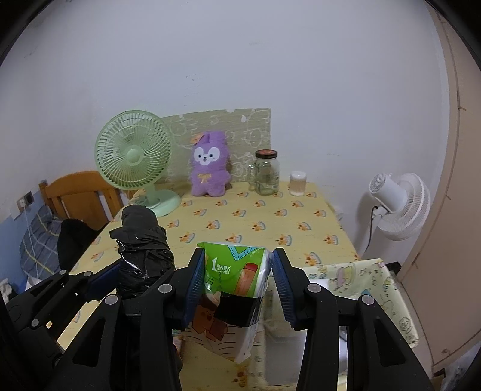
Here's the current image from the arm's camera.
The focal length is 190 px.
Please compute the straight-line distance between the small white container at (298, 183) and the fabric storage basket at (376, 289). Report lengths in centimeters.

42.7

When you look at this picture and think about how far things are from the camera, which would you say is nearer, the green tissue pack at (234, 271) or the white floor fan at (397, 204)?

green tissue pack

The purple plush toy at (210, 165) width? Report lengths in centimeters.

12.2

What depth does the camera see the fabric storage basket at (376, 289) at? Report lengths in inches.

7.8

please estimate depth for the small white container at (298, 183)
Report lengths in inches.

22.7

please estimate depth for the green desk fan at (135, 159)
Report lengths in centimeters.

39.2

